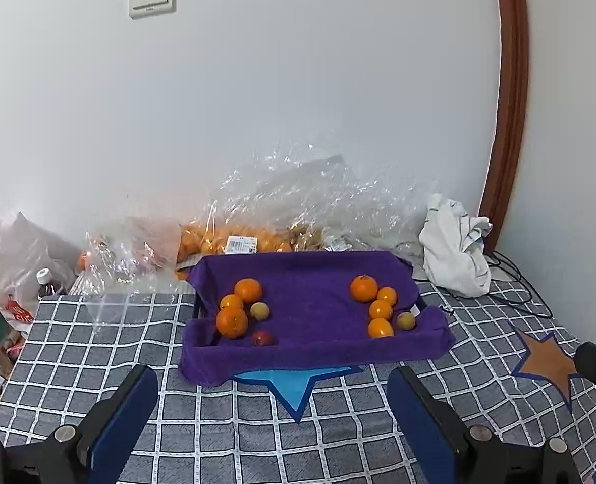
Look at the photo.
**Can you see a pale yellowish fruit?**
yes

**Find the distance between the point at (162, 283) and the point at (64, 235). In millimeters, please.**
359 millimetres

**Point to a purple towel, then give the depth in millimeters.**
(307, 357), 342 millimetres

